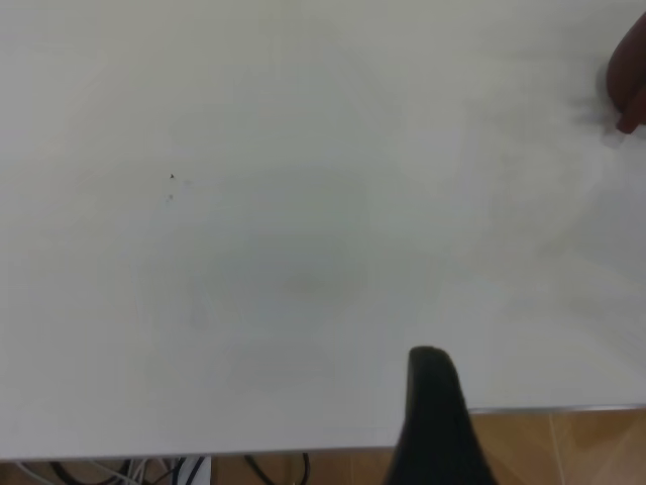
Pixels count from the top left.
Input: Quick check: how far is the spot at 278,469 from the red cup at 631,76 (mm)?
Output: About 1000mm.
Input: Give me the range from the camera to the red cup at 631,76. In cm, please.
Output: The depth is 51.8cm.
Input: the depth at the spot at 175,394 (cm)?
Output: It's about 47.4cm away.
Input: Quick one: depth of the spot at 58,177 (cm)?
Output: About 54.2cm.
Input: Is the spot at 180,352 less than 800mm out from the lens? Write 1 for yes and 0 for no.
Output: 1
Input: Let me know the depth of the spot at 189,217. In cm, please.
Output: It's roughly 52.8cm from the lens.
